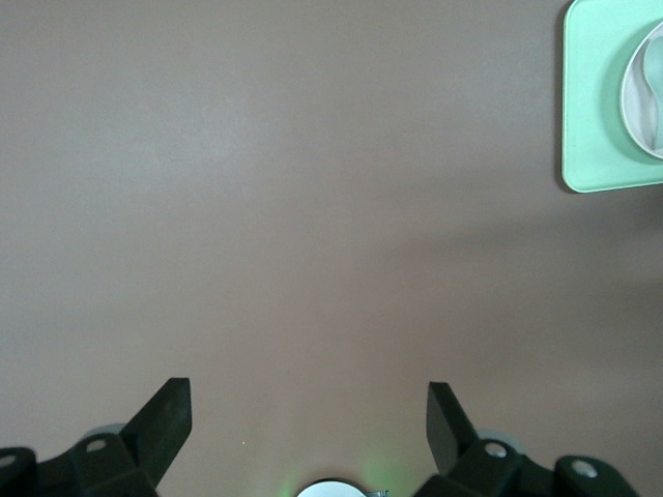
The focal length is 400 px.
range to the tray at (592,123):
57.0 centimetres
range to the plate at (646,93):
54.9 centimetres
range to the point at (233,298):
63.1 centimetres
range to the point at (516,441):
68.9 centimetres
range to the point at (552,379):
66.5 centimetres
